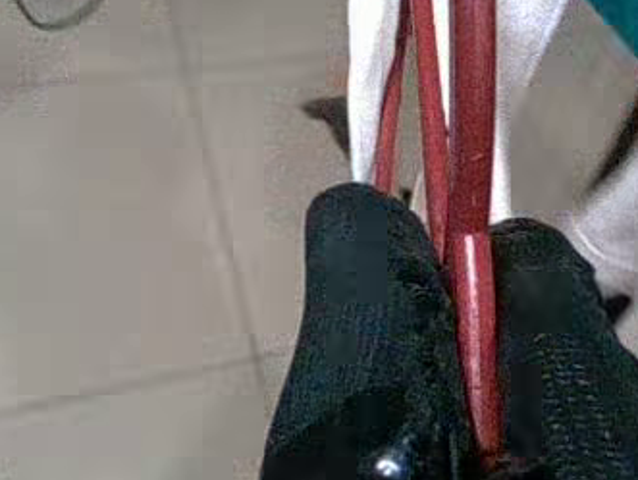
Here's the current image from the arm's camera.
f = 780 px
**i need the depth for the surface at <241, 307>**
990 millimeters.

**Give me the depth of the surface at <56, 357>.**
953 millimeters.

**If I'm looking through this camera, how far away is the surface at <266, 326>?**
975 millimeters.

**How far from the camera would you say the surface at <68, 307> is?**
989 millimeters.

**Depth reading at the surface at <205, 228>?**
1058 millimeters.

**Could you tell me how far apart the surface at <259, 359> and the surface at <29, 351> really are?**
266 millimeters.

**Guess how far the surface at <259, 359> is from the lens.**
951 millimeters.

